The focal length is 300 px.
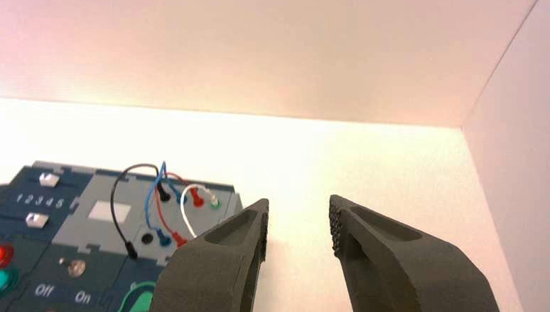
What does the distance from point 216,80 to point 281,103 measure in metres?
0.13

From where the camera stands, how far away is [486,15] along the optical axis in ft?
1.31

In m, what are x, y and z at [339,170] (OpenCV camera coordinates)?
(0.109, 0.025, 0.509)

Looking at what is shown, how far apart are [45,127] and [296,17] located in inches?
21.34

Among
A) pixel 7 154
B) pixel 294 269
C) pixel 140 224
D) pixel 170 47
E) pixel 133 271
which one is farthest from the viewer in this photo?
pixel 7 154

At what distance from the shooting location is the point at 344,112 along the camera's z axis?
56.2cm

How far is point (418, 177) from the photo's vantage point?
490mm

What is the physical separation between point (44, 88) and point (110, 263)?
1.585 ft

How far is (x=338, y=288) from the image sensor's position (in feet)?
1.30

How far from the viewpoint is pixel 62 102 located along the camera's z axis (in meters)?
0.66

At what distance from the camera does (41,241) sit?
1.194 ft

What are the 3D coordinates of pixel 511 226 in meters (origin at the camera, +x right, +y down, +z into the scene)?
(0.323, 0.097, 0.401)

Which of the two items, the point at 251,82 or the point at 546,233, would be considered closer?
the point at 546,233

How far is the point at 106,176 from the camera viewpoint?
0.42 meters

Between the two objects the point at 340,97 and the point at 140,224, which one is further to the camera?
the point at 340,97

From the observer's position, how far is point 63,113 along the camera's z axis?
63.4 cm

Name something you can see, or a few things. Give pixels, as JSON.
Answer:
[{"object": "white wire", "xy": [182, 206]}]

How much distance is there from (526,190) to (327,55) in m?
0.33
